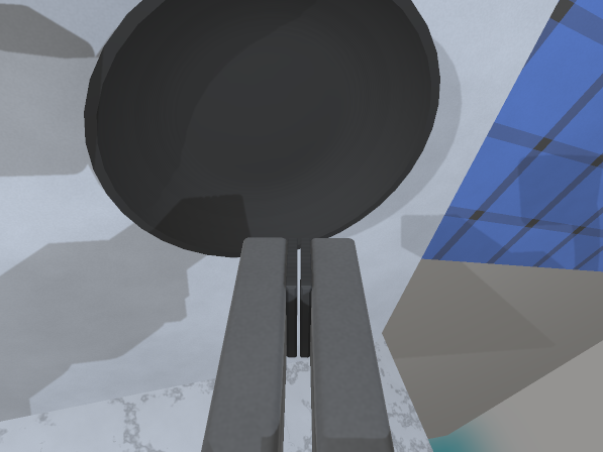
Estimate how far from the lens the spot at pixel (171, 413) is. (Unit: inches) 18.0 in
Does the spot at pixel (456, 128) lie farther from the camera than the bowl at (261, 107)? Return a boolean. true
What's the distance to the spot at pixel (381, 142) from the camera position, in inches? 6.0 in
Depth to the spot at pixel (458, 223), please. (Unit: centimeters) 22.8 cm
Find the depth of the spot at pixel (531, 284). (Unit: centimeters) 250.8 cm
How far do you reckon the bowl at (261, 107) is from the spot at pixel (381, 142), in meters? 0.047 m
